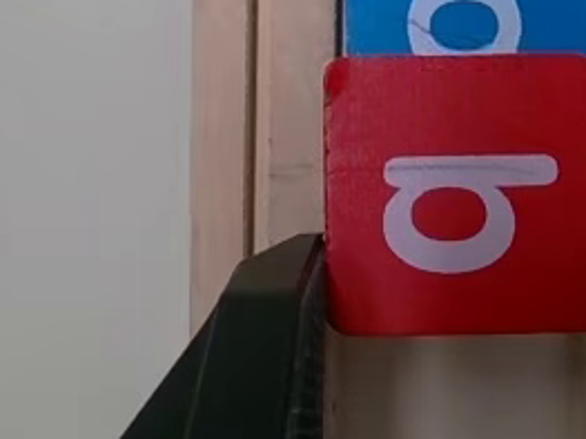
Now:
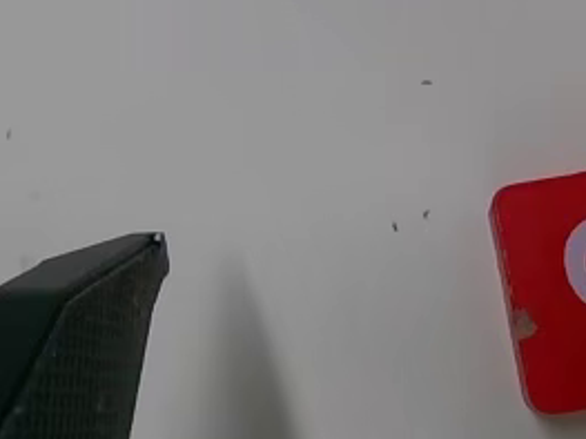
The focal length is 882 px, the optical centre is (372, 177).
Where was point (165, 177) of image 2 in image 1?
out of view
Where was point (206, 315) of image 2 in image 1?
out of view
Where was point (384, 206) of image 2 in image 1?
out of view
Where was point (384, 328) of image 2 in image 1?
out of view
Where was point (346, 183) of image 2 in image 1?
out of view
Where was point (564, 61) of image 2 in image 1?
out of view
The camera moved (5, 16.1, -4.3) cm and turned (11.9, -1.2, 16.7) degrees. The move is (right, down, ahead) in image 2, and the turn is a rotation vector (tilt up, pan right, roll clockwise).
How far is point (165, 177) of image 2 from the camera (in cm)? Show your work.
In image 1: out of view, so can't triangulate
Depth ≈ 14.8 cm
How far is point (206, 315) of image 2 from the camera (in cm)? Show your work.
In image 1: out of view, so can't triangulate
Depth ≈ 14.1 cm
